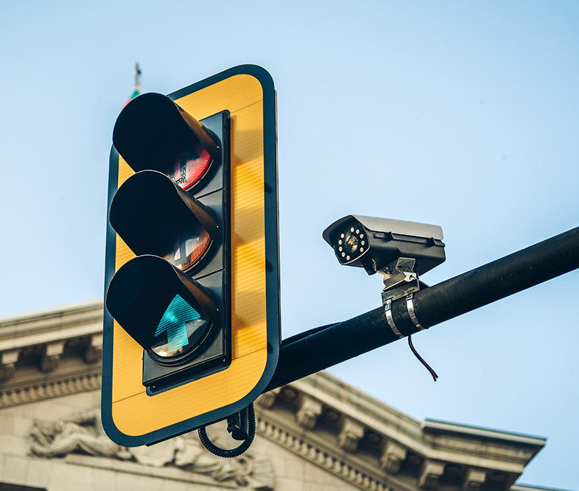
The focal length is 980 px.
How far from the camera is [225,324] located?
3.89m

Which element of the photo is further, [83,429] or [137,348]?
[83,429]

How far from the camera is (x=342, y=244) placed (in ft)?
14.2

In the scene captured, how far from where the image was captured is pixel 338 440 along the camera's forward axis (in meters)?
19.2

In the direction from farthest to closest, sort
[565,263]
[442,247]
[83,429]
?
1. [83,429]
2. [442,247]
3. [565,263]

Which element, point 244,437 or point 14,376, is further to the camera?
point 14,376

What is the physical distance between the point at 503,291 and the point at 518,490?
17.5m

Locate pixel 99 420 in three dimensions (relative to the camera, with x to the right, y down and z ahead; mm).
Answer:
(-3360, 3084, 17359)

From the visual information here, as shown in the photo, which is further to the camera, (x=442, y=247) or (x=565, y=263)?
(x=442, y=247)

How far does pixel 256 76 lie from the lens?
4629mm

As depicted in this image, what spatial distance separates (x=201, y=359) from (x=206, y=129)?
1.12m

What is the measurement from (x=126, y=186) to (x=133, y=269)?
38 centimetres

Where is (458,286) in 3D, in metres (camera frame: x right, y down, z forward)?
(0.66, 0.16, 3.84)

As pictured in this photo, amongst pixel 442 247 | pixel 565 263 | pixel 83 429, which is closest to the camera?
pixel 565 263

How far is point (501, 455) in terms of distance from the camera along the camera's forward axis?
19.5 metres

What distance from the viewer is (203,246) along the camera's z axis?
13.5 feet

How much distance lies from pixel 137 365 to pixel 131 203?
2.29ft

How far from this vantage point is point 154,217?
423 cm

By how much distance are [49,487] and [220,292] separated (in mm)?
13569

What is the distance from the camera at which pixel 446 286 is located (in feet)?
12.7

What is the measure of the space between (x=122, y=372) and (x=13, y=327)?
13.4 m

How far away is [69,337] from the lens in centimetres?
1744

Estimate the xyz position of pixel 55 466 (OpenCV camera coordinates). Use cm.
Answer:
(-398, 375, 1672)
